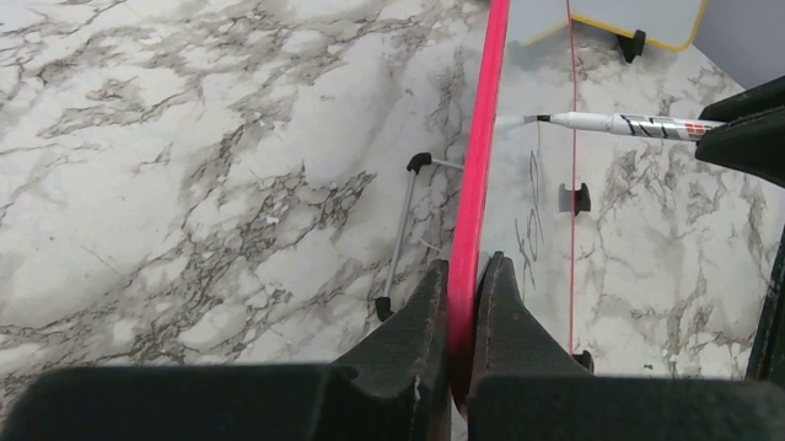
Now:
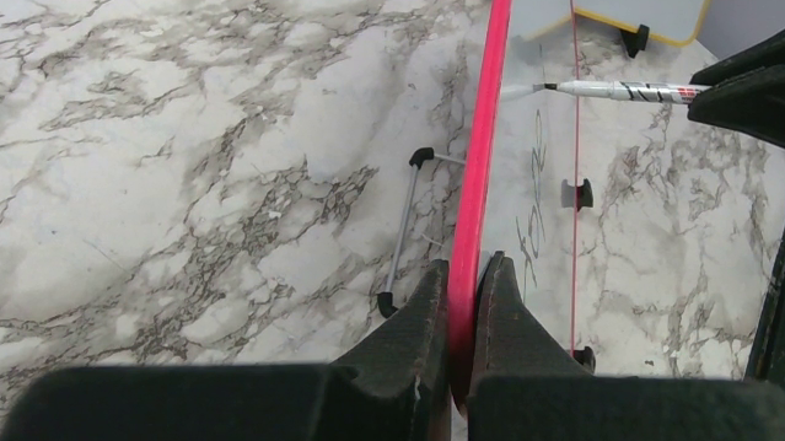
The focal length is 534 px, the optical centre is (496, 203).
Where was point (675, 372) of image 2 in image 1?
[674, 376]
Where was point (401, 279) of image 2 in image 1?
[398, 284]
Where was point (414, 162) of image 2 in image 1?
[412, 167]
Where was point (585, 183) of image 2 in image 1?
[582, 187]
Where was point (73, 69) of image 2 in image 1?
[71, 76]
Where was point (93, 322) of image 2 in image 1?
[91, 328]
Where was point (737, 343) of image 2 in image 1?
[736, 346]
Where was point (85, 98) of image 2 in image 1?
[84, 106]
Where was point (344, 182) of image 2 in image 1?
[342, 187]
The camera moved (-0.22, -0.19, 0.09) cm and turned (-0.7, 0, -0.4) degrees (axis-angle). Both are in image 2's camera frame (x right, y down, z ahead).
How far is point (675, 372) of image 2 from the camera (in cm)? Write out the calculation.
In image 1: (674, 376)
Lens distortion: small
With the camera's turn undone = (674, 376) rotated by (0.7, 0, 0.4) degrees = (672, 370)
Parallax in x = 672 − 675 = -3 px, too small to triangulate
Depth ≈ 46.7 cm
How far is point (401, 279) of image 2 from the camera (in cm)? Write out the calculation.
In image 1: (398, 284)
Lens distortion: small
With the camera's turn undone = (398, 284) rotated by (0.7, 0, 0.4) degrees = (398, 277)
Parallax in x = 398 − 401 = -3 px, too small to triangulate
Depth ≈ 39.4 cm
